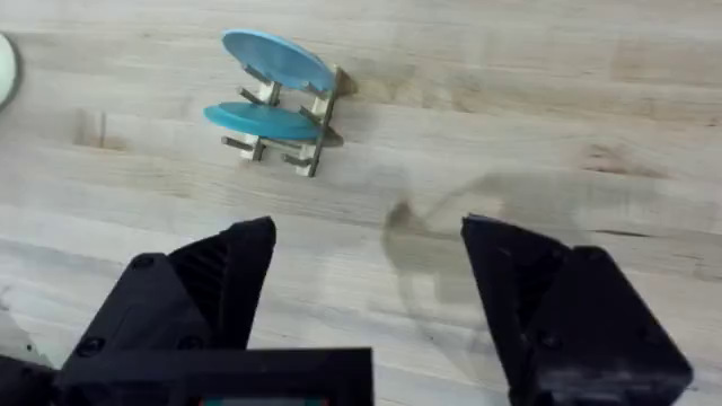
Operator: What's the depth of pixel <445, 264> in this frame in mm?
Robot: 437
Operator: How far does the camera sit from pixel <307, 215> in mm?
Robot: 466
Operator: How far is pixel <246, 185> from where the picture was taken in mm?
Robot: 481
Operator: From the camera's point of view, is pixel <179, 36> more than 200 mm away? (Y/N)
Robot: Y
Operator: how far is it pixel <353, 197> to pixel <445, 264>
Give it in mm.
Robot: 122
